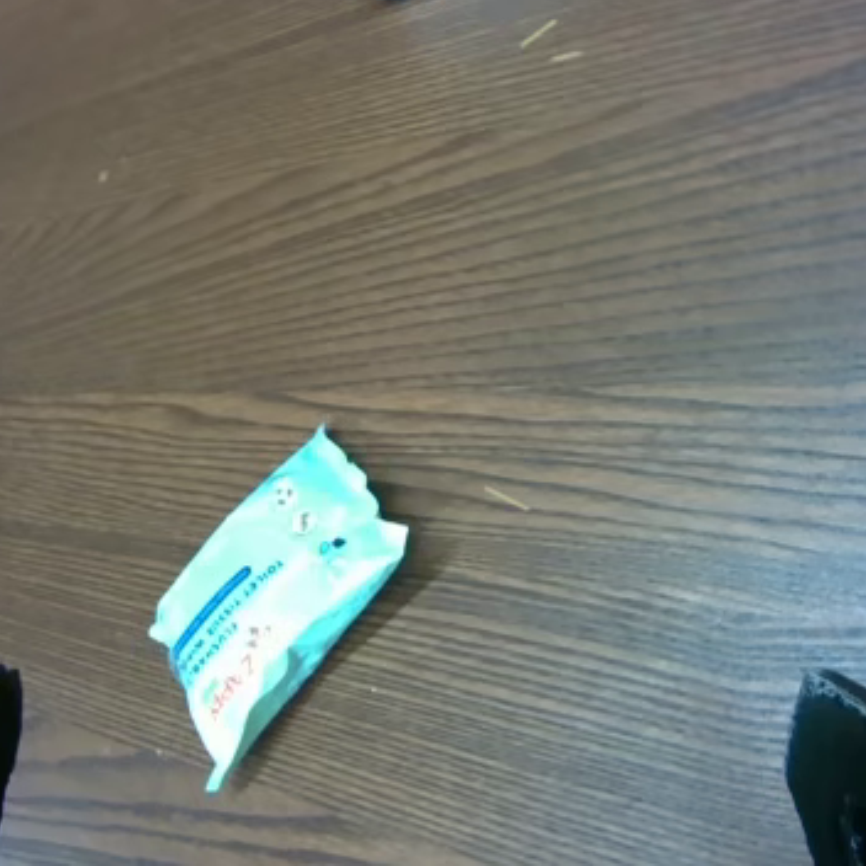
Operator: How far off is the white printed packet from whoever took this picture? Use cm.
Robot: ~30.0 centimeters
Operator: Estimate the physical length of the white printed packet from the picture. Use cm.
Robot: ~10.9 centimeters
